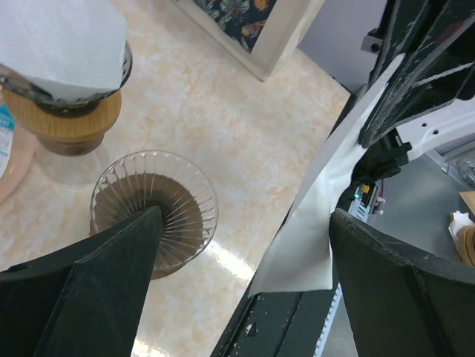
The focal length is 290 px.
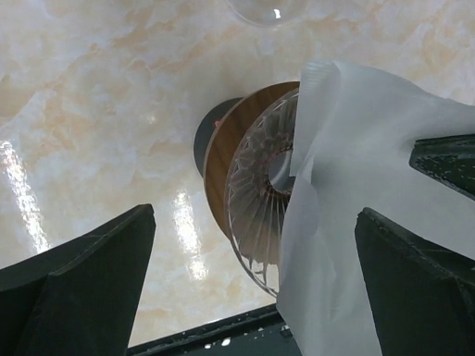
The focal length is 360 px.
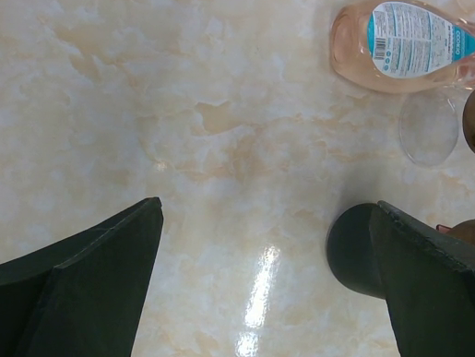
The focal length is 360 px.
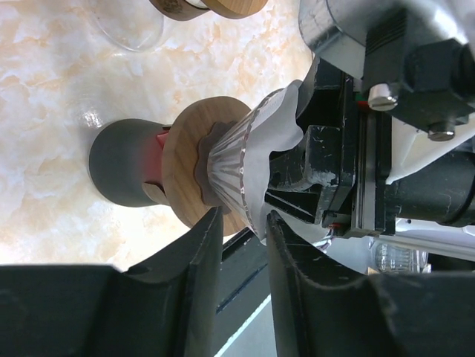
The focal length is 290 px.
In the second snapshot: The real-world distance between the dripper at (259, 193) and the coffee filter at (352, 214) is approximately 5 cm.
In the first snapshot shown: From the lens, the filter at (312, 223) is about 14 cm away.
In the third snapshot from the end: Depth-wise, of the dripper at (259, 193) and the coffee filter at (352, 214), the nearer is the coffee filter.
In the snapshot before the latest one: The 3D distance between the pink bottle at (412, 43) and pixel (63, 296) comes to 34 cm.
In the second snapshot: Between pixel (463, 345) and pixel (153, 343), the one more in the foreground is pixel (463, 345).
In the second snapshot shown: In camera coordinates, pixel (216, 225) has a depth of 34 cm.
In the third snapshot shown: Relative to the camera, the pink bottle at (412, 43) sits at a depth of 31 cm.
